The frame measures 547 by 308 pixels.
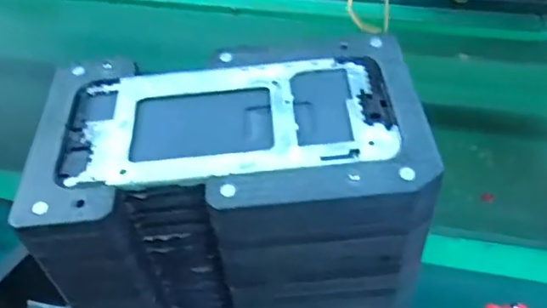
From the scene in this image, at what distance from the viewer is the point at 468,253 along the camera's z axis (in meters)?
0.514

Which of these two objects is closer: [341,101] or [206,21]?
[341,101]

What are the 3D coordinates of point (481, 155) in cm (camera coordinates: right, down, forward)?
(23.2, 0.1, 60.5)

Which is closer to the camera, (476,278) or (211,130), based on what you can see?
(211,130)

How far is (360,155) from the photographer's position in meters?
0.247

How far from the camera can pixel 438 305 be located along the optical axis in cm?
47.9

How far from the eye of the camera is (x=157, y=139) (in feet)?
0.884

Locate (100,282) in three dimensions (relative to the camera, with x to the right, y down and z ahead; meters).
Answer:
(-0.087, 0.065, 0.274)

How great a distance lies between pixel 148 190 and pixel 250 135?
5.8cm

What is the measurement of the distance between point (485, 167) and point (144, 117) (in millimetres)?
436

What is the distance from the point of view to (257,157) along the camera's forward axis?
0.811ft

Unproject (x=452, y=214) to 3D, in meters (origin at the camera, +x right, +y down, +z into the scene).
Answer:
(0.181, 0.061, 0.548)

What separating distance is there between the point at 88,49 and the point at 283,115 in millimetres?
709

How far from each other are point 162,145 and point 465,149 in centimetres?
43.8

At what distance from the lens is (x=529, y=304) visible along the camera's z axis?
47.3 cm

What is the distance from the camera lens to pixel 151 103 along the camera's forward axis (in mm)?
282

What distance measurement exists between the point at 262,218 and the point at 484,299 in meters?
0.324

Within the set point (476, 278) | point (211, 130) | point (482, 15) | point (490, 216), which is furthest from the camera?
point (482, 15)

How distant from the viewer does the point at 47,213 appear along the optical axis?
0.773ft

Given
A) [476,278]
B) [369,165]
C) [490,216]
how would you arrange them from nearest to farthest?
1. [369,165]
2. [476,278]
3. [490,216]

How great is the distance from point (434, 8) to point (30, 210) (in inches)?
28.48

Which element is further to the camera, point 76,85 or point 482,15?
point 482,15

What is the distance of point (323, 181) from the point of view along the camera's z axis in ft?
0.772
